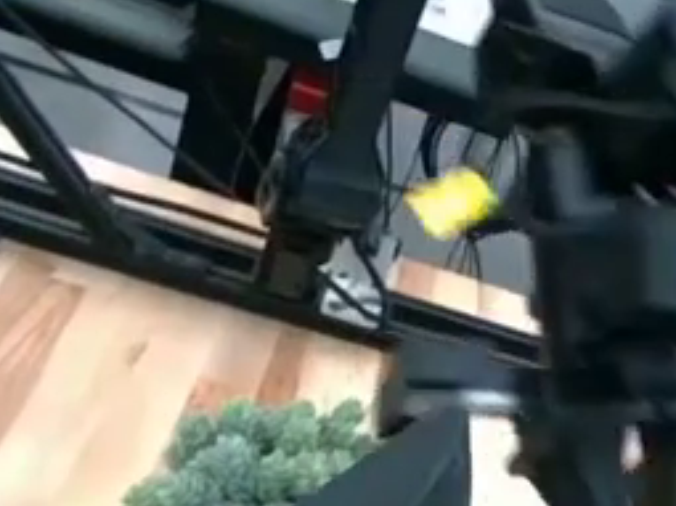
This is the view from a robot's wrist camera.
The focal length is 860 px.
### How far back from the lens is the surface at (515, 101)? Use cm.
Approximately 38.6 cm

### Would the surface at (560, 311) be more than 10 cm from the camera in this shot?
Yes

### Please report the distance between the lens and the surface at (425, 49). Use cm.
Approximately 108.4 cm

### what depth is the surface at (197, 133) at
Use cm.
Approximately 111.8 cm

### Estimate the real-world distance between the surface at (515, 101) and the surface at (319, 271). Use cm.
Approximately 39.3 cm

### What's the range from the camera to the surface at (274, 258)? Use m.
Approximately 0.753 m

